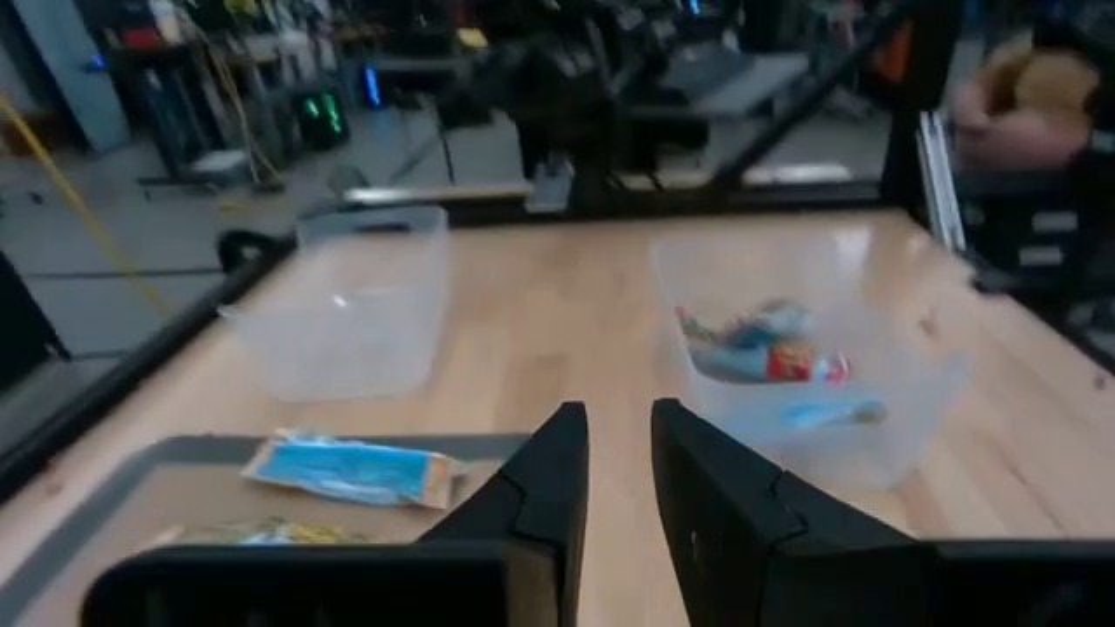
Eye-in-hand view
### To grasp the blue-wrapped bar, what opening width is needed? Answer in cm. Round it. Leave out the unit.
4

